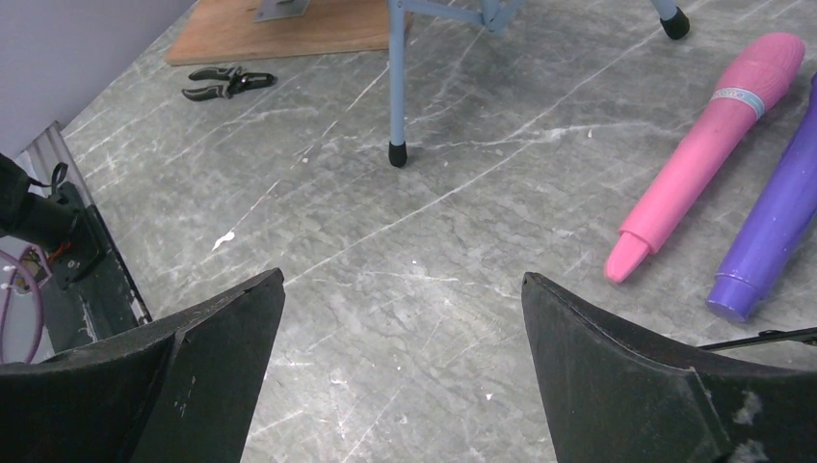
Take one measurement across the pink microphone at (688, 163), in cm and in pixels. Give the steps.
Actual span ≈ 23.1 cm
Edge pixels: (605, 267), (793, 34)
Span in the image = √((793 − 605)² + (267 − 34)²) = 299 px
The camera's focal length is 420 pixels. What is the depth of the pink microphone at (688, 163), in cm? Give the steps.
Distance = focal length × actual span / span in the image = 420 × 23.1 / 299 = 32.4 cm
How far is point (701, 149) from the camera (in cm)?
31.4
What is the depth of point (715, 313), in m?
0.295
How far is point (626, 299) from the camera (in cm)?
32.0
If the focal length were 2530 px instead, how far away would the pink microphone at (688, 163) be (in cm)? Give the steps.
Distance = focal length × actual span / span in the image = 2530 × 23.1 / 299 = 195.5 cm
